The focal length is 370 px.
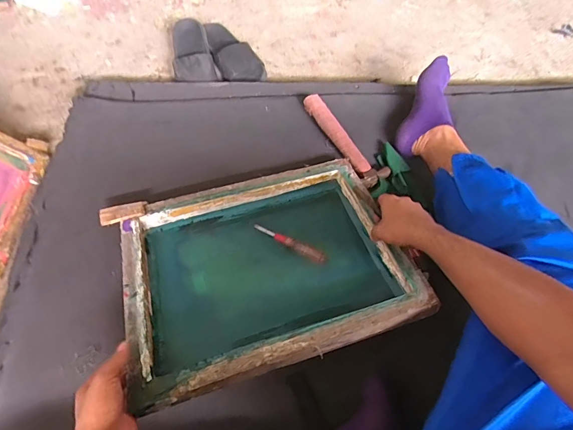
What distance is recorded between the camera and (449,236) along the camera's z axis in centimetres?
48.5

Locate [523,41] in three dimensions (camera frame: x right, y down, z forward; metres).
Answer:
(0.691, -0.505, 1.053)

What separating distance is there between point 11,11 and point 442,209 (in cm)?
121.9

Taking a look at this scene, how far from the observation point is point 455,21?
109.2 centimetres

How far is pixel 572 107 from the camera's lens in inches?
32.05

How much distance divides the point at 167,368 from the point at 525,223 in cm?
57.2

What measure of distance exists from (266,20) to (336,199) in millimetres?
655

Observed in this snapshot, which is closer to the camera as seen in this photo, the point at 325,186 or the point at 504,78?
the point at 325,186

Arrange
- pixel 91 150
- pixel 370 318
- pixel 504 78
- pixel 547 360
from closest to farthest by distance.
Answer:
pixel 547 360 < pixel 370 318 < pixel 91 150 < pixel 504 78

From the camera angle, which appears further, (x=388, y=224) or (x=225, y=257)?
(x=225, y=257)

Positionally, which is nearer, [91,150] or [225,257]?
[225,257]

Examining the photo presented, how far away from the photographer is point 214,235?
691 millimetres

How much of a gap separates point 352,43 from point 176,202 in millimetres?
699

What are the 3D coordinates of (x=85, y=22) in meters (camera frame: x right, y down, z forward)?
(-0.555, -0.532, 1.031)

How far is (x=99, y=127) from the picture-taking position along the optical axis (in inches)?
30.85

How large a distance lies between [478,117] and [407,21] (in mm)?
408

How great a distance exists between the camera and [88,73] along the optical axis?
3.138 feet

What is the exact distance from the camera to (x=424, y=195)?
75.8 centimetres

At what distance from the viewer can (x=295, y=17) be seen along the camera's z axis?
1088mm

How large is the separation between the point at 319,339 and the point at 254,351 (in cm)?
9.4

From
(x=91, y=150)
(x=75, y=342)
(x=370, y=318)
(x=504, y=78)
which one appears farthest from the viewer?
(x=504, y=78)

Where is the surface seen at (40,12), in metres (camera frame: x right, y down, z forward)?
(-0.674, -0.554, 1.027)

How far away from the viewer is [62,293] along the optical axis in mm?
636
